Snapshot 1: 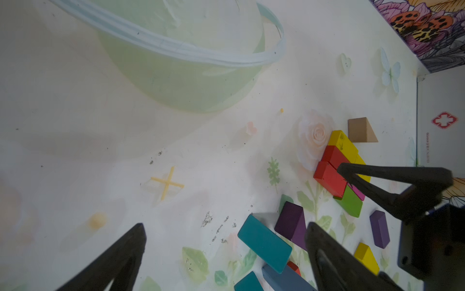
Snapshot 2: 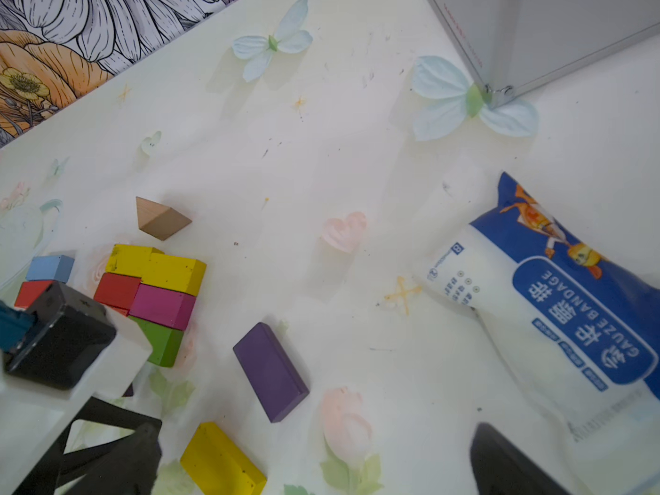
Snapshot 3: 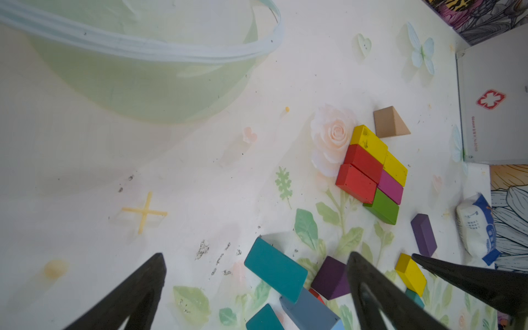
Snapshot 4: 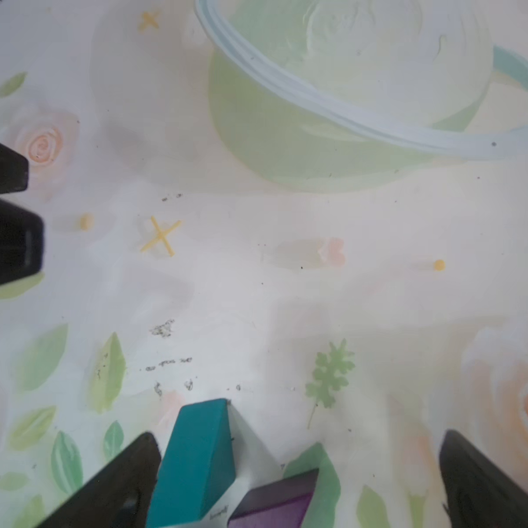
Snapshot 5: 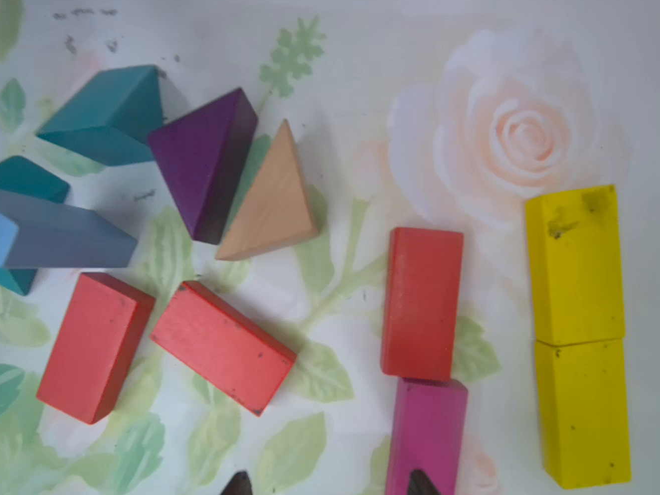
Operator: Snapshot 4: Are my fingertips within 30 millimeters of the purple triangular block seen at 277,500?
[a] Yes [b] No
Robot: b
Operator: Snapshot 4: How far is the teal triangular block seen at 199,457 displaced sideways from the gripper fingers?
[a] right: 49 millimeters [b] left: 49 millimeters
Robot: b
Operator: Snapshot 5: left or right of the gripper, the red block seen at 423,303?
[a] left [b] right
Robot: b
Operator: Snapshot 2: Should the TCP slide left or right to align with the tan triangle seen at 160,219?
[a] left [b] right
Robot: a
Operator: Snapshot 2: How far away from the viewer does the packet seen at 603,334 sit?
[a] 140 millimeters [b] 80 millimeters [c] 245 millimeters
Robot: a
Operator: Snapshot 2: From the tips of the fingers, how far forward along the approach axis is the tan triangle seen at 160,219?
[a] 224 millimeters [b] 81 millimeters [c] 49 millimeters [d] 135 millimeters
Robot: a
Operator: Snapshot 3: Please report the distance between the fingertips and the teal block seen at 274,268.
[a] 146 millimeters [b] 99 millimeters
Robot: b
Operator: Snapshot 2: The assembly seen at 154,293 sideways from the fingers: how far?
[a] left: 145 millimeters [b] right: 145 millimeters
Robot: a
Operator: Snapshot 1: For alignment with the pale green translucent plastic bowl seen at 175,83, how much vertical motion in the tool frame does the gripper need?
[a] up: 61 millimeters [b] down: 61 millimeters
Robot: a
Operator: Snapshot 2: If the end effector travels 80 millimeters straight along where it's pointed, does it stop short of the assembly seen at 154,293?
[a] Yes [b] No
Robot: a
